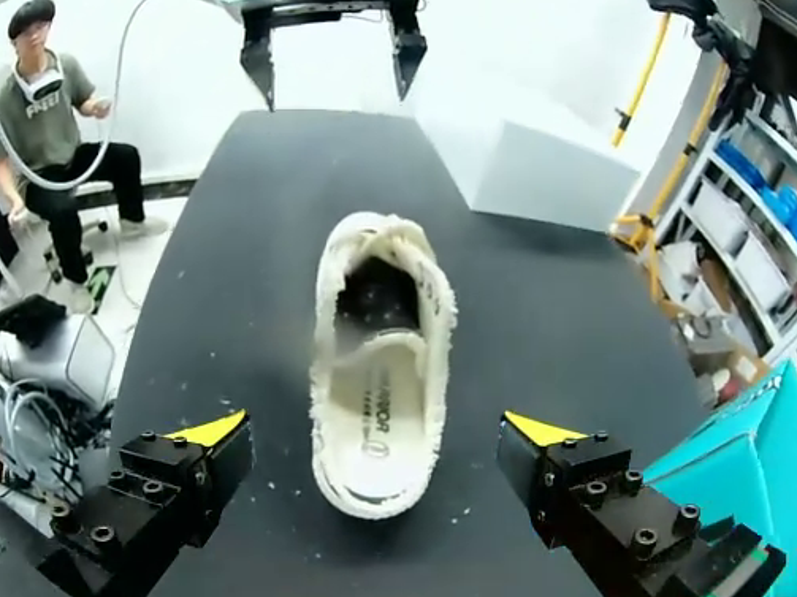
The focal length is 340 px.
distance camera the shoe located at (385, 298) 22.7cm
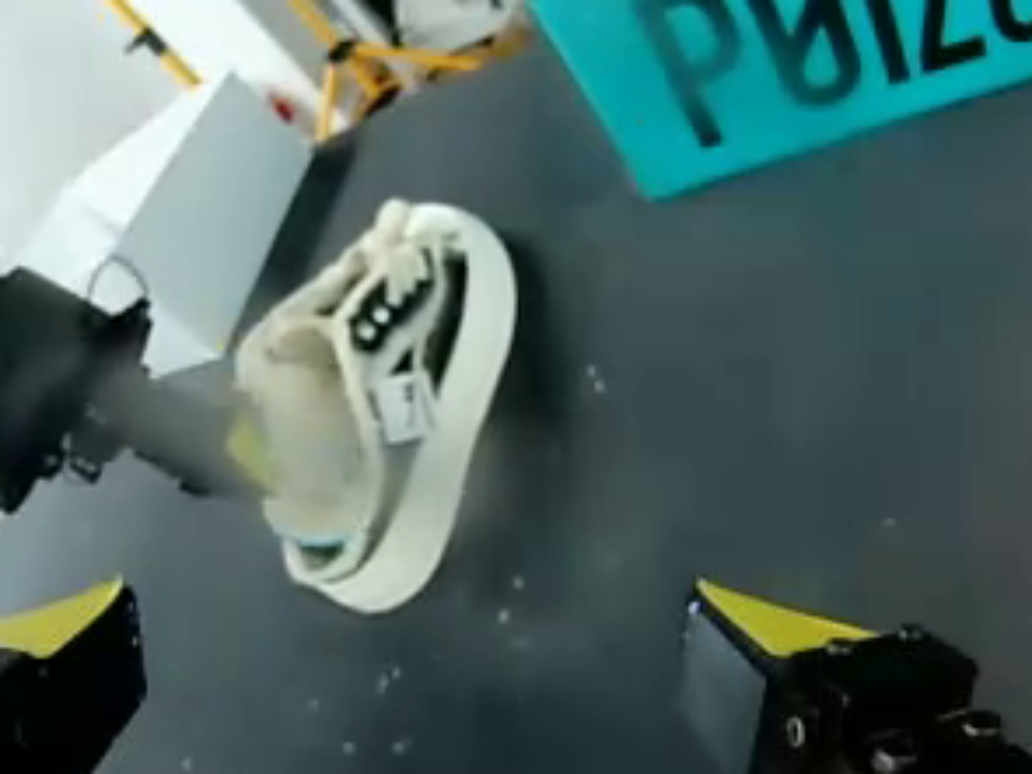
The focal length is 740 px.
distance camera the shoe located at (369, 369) 37.0cm
